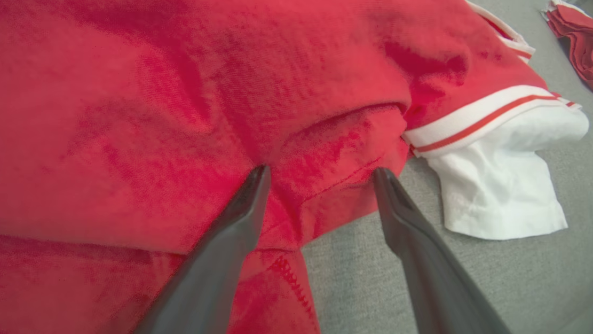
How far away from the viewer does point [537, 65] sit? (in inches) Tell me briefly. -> The range from the camera to point [537, 65] is 9.7 inches.
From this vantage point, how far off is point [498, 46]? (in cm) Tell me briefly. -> In camera coordinates, point [498, 46] has a depth of 13.2 centimetres.
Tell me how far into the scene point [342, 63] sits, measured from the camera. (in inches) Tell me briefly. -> Point [342, 63] lies at roughly 3.8 inches from the camera.
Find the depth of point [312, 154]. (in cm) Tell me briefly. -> The camera sees point [312, 154] at a depth of 10.6 centimetres.
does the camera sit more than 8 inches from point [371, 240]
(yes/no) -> no
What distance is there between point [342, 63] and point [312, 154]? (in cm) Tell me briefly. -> As the crow flies, point [342, 63] to point [312, 154] is 3.7 centimetres.
